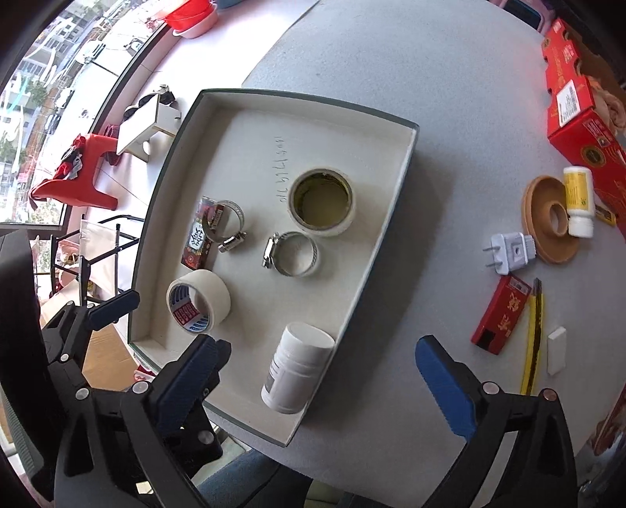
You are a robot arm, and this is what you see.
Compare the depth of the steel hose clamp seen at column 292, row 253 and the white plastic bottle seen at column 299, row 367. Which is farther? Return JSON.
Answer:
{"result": "steel hose clamp"}
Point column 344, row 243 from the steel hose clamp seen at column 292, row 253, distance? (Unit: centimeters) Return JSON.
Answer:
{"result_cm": 4.1}
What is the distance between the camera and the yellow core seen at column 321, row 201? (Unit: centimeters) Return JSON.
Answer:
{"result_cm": 18.0}
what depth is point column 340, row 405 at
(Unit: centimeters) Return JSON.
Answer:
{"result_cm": 19.4}
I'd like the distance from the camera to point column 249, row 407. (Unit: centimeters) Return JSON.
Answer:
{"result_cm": 20.4}
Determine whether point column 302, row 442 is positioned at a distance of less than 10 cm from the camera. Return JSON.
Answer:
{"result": false}
